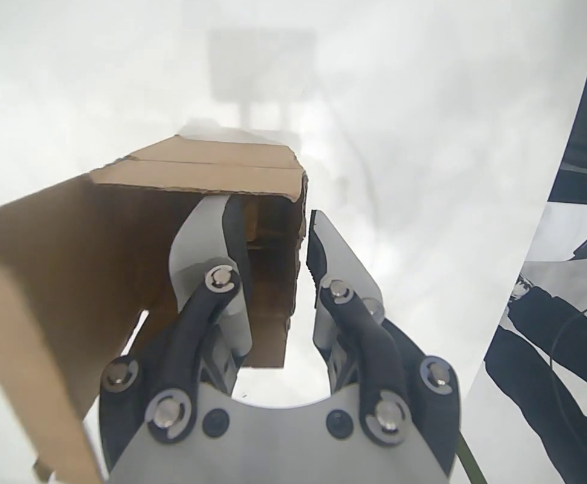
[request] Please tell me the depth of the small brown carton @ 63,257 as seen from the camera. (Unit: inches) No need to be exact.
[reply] 3 inches.
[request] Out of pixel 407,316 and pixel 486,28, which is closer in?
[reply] Pixel 486,28.
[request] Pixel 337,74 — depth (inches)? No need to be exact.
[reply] 7 inches.
